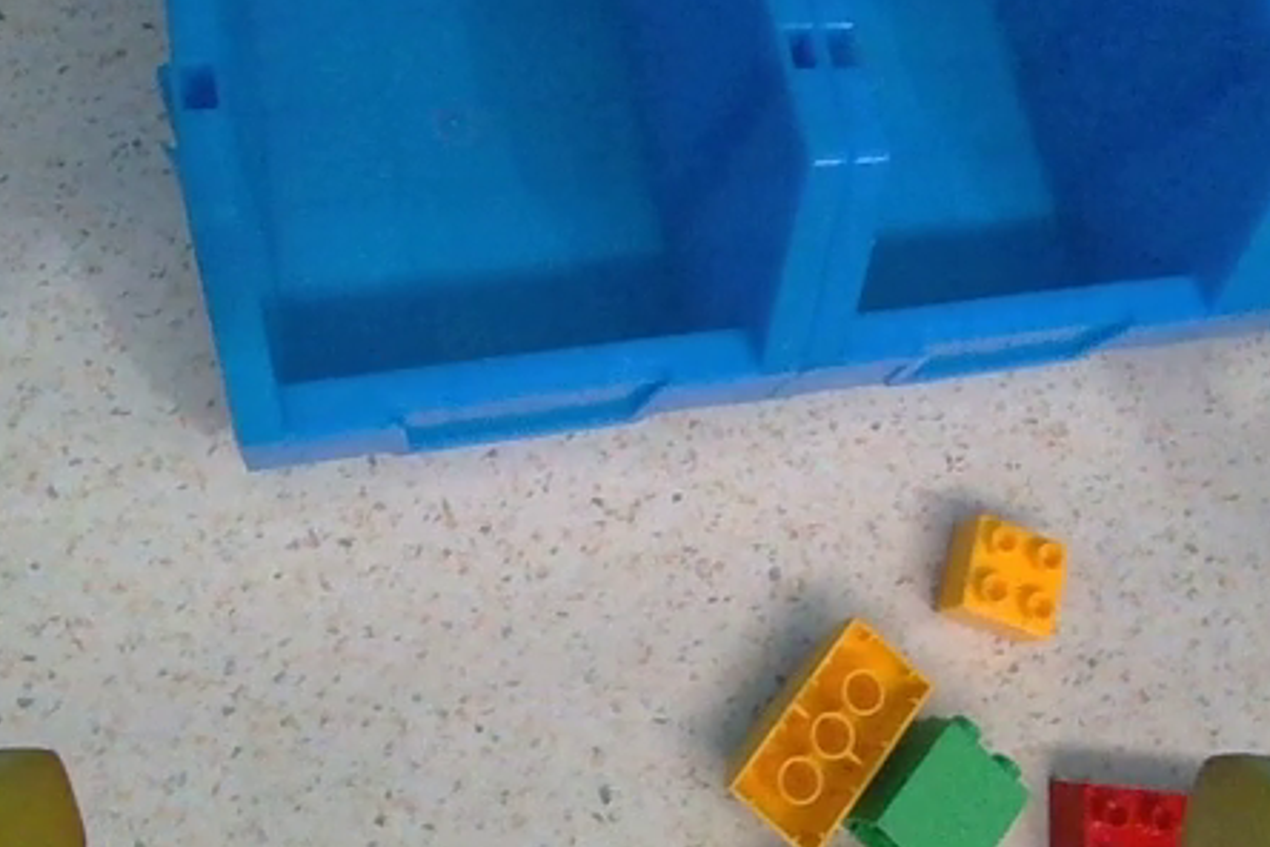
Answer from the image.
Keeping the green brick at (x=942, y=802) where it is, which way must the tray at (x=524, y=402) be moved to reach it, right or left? Right
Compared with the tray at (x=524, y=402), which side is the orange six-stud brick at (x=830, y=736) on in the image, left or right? Right
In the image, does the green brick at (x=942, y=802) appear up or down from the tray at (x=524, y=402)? Down
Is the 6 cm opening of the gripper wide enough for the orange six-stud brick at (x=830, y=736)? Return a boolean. True
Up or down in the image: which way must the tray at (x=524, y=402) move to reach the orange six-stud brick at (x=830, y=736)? Down
